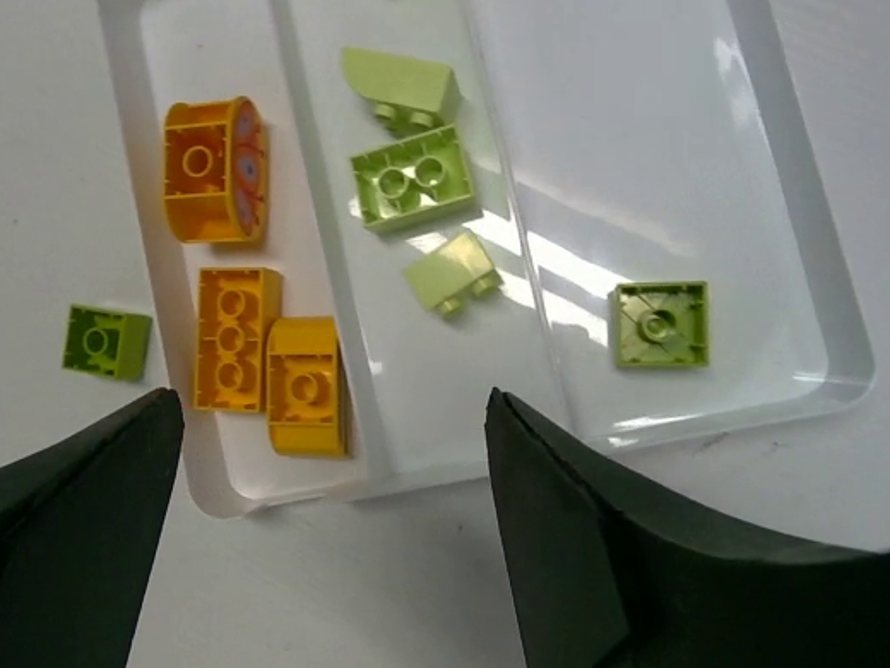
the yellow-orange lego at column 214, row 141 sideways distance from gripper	left: 5.7 centimetres
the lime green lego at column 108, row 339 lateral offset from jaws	left: 11.5 centimetres
